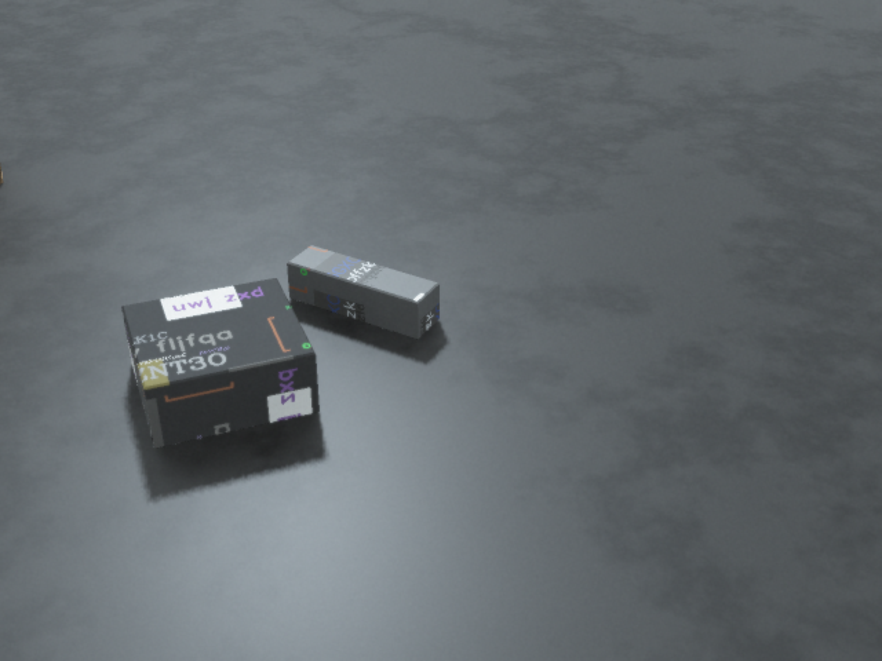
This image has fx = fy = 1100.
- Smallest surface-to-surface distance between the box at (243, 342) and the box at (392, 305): 26 millimetres
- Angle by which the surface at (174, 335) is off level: 0 degrees
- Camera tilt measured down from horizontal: 34 degrees
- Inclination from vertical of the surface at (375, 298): 1 degree
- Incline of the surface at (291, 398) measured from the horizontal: 90 degrees
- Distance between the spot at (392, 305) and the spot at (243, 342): 81 millimetres
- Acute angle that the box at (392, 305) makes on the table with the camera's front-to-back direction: 61 degrees
